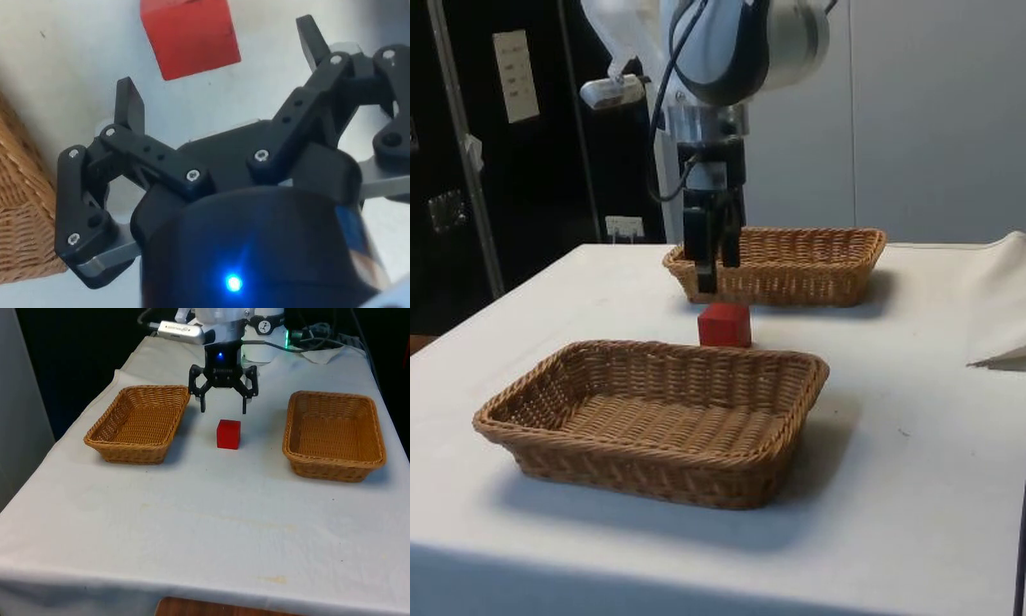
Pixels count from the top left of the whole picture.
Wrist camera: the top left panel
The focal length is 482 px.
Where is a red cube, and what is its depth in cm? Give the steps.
Position in the image: (189, 15)
Edge pixels: (145, 30), (229, 7)
Size in the image = √((229 - 145)² + (30 - 7)²) = 87 px
True size ≈ 4.8 cm
Depth = focal length × true size / size in the image = 482 × 4.8 / 87 = 26.6 cm
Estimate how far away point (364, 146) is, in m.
0.40
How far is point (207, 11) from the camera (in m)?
0.27
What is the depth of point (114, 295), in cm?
55.0
